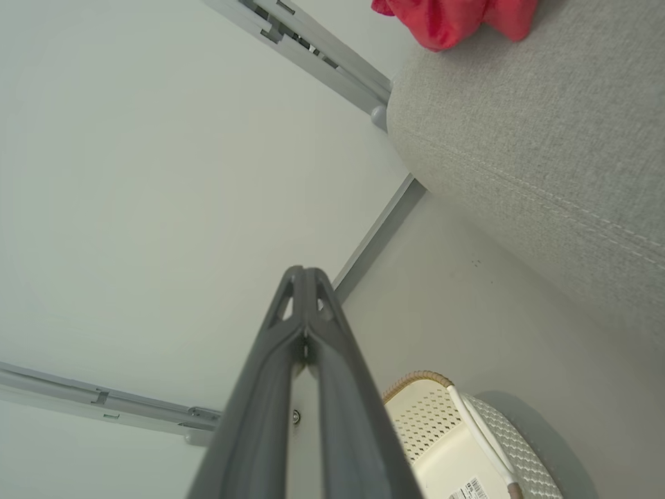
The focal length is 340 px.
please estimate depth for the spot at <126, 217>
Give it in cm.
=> 67.2
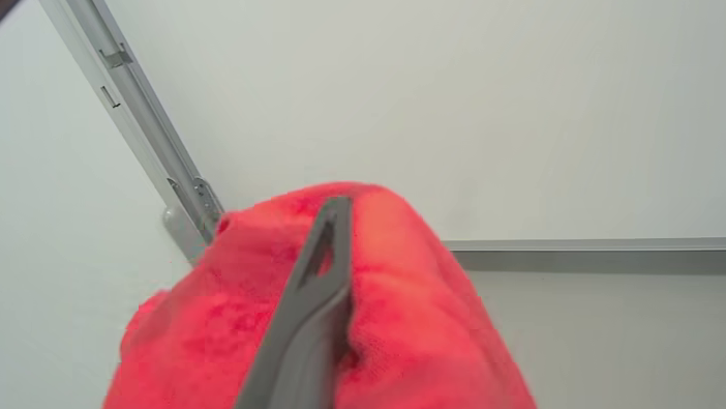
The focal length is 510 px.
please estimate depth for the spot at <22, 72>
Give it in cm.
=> 61.6
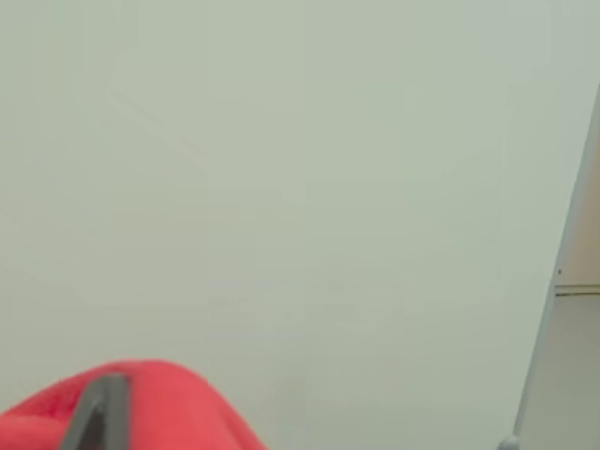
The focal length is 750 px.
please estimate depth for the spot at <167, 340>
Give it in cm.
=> 80.4
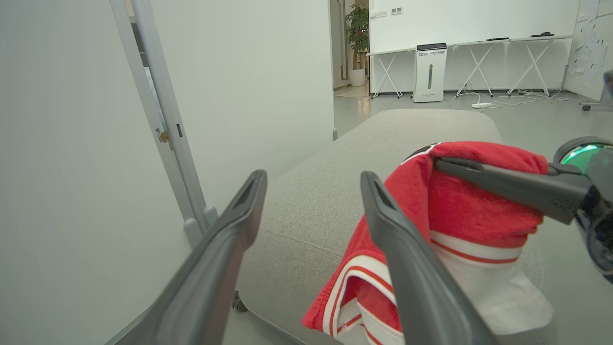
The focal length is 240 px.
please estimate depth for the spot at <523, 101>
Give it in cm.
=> 258.3
